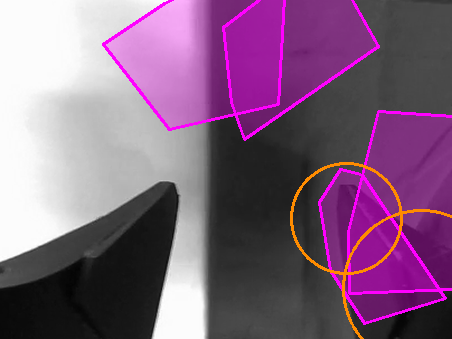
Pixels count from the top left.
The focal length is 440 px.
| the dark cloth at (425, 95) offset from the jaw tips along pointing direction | 0.052 meters. |
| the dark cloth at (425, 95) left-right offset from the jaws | 0.070 meters right. |
